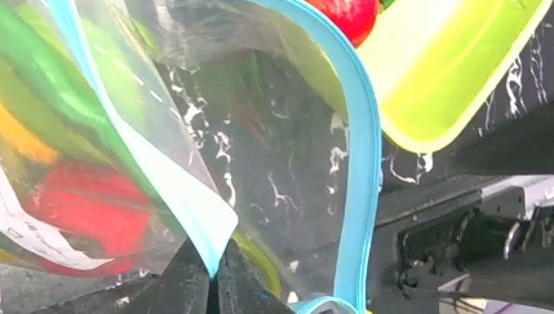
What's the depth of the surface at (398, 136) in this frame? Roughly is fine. approximately 42 cm
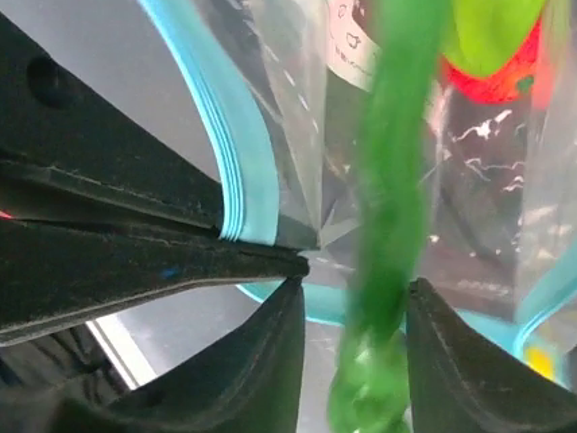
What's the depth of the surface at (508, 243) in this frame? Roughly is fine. approximately 38 cm
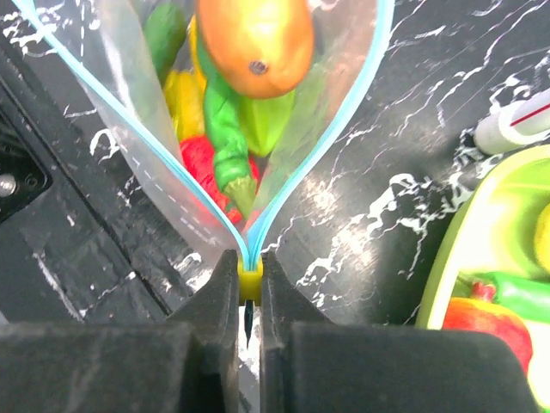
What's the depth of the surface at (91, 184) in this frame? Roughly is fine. approximately 34 cm
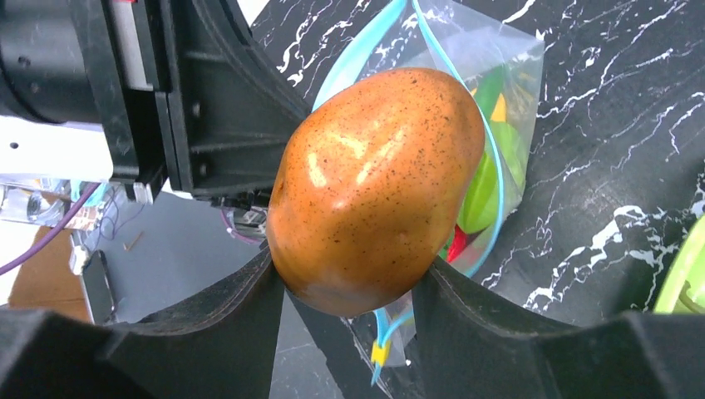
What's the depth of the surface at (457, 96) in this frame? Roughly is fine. approximately 10 cm
